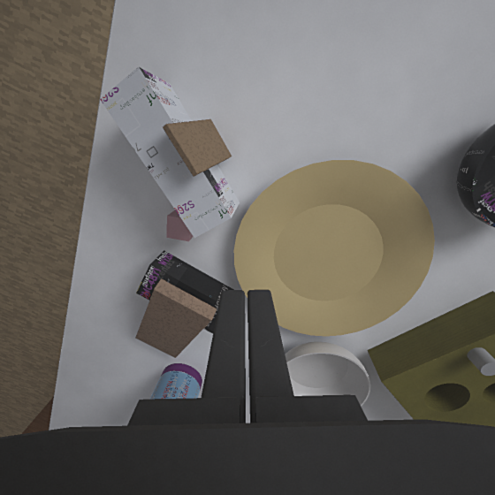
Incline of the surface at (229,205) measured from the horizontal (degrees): 89
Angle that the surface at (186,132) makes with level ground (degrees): 78
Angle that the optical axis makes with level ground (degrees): 66
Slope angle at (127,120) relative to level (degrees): 0
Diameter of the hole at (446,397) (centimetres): 5.1
